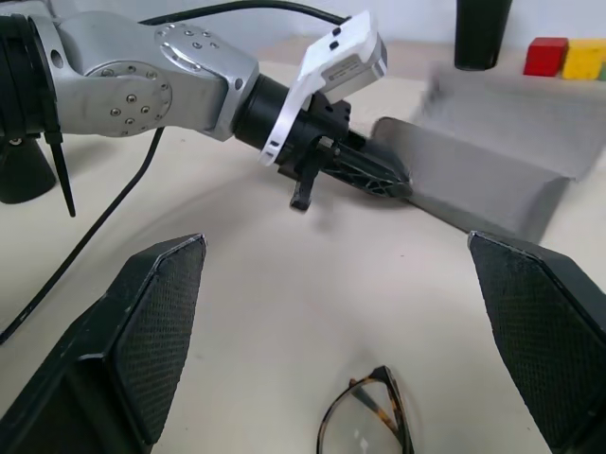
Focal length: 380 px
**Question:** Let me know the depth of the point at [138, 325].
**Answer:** 6.3 centimetres

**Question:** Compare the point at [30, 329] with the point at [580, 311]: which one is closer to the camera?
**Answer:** the point at [580, 311]

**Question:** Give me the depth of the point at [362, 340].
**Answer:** 21.1 centimetres

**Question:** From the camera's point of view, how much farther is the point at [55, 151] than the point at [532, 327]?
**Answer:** 14.4 centimetres

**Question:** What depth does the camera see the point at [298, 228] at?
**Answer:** 29.7 centimetres

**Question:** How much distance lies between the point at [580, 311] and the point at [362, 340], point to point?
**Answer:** 15.8 centimetres

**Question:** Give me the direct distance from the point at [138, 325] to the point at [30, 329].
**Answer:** 25.1 centimetres

